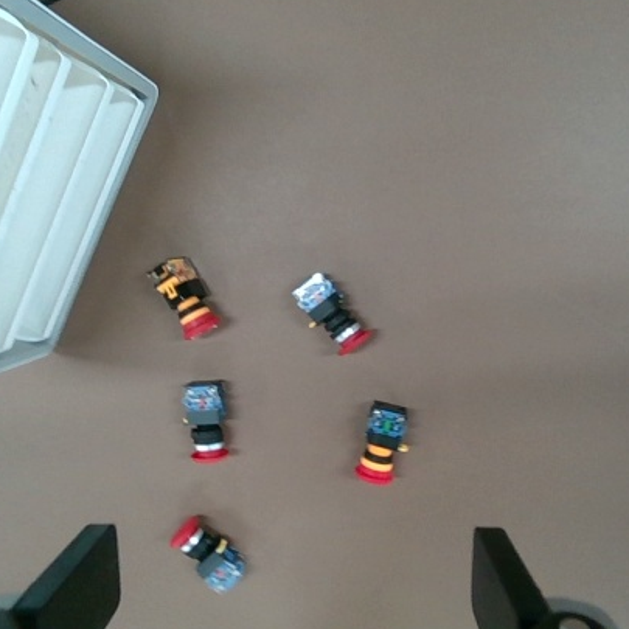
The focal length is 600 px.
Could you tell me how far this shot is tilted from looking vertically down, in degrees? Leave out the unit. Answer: 9
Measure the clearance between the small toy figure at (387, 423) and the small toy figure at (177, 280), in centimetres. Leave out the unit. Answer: 16.7
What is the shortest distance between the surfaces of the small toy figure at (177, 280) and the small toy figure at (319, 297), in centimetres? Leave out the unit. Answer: 7.9
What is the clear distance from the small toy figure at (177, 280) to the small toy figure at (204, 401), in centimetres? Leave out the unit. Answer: 4.5
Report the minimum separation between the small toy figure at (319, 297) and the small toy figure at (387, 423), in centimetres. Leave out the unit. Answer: 5.4
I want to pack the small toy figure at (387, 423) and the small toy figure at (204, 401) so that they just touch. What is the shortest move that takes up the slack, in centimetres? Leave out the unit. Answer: 13.0
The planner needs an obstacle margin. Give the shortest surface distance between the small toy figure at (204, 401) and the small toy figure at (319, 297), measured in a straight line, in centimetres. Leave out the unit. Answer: 10.3
